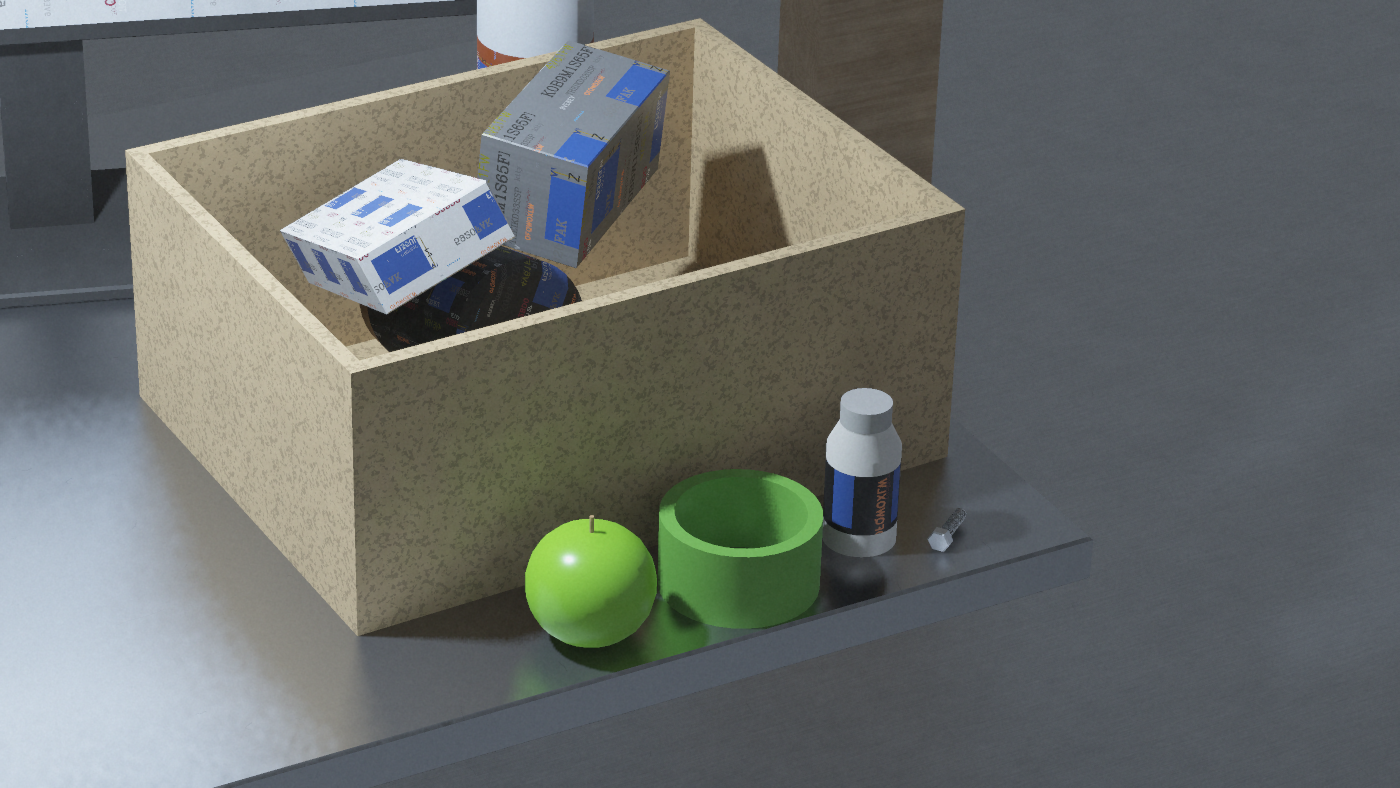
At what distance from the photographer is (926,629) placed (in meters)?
3.452

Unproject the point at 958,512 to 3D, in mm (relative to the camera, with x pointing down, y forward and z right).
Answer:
(70, 2160, 152)

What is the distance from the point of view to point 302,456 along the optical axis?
2055 mm

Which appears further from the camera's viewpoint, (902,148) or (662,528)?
(902,148)

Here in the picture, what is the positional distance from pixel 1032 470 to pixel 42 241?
1.509 metres

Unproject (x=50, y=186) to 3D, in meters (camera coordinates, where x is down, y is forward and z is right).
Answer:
(-0.137, 2.421, -0.429)

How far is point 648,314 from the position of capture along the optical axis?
2055 millimetres

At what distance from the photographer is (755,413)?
213.2cm

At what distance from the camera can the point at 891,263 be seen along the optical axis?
2135mm

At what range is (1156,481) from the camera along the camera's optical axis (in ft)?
12.110

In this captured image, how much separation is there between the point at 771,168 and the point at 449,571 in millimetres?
394

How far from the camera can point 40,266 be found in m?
2.387

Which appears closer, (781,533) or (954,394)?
(781,533)

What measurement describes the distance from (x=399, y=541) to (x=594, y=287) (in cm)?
40.5

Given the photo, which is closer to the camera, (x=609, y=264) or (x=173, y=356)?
(x=173, y=356)

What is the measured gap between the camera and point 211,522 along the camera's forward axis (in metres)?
2.147

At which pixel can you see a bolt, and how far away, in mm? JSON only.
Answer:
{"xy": [946, 531], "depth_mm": 2136}

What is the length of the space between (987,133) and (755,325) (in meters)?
2.295
